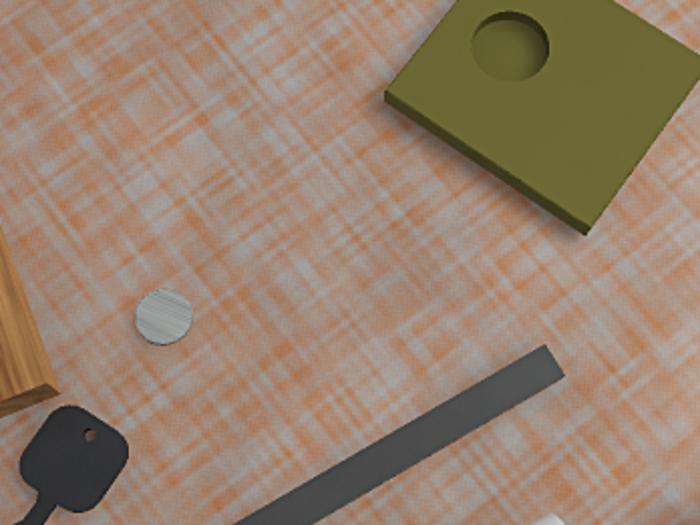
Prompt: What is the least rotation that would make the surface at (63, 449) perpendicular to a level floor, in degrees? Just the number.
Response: 90

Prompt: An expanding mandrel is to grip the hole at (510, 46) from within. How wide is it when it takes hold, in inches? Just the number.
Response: 1

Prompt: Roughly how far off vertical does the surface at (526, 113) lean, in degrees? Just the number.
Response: 90

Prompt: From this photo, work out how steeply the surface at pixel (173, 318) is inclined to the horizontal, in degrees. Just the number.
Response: 0

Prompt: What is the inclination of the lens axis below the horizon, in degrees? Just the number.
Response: 72

